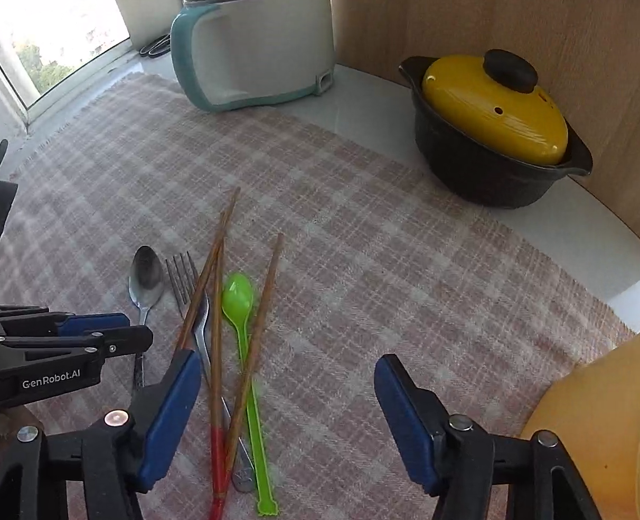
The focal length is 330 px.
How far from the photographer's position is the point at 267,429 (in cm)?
18.7

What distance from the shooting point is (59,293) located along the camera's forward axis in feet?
0.774

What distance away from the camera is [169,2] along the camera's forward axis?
0.477m

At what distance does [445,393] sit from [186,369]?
0.172 metres

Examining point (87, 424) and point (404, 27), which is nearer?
point (87, 424)

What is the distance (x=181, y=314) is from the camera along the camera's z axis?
0.746ft

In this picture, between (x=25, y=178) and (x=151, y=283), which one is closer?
(x=151, y=283)

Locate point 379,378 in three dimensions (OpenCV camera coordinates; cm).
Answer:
(2.3, 4.3, 11.3)

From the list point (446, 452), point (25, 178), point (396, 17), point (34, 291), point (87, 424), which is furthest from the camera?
point (25, 178)

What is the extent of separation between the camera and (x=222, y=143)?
31.8 centimetres

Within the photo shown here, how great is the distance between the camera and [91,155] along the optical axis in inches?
13.12

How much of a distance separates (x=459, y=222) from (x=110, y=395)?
31.7cm

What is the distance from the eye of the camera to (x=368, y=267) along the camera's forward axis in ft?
0.800

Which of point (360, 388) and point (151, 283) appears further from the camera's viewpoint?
point (151, 283)

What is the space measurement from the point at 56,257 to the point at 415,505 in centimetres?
38.7

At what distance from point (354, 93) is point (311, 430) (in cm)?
36.5

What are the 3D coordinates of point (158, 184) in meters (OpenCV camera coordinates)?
(-0.163, -0.079, 0.296)

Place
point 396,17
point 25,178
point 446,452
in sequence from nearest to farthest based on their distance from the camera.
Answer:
point 446,452, point 396,17, point 25,178

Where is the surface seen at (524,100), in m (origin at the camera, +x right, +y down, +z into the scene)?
(0.170, -0.129, 0.203)

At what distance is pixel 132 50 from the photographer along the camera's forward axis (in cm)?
50.4

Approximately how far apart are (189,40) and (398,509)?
1.375 feet

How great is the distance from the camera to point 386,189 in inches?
11.07

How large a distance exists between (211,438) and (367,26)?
46.4 centimetres
